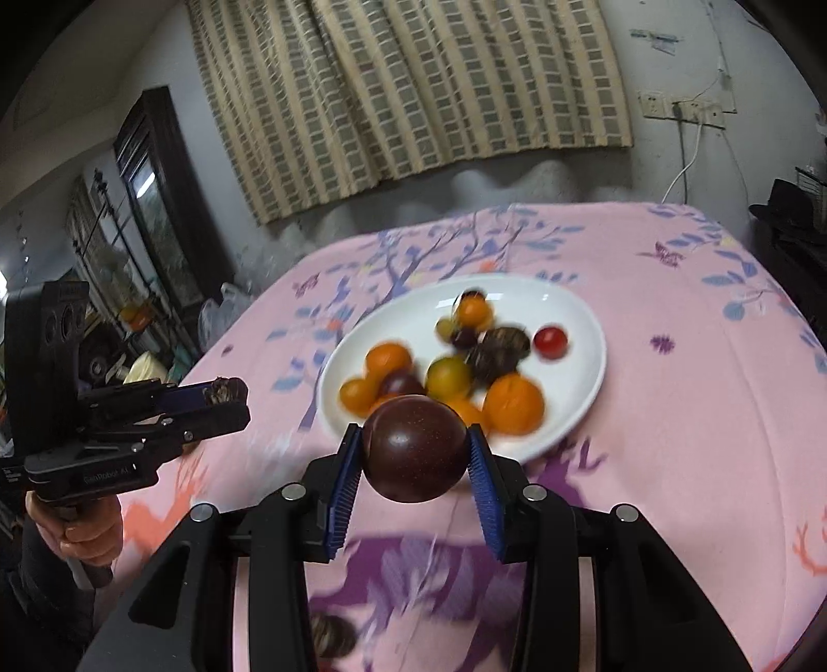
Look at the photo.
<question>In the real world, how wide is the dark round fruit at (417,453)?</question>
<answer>around 3.6 centimeters</answer>
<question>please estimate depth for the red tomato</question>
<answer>around 24.7 centimeters</answer>
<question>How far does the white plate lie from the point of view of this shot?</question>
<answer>around 23.1 centimeters</answer>
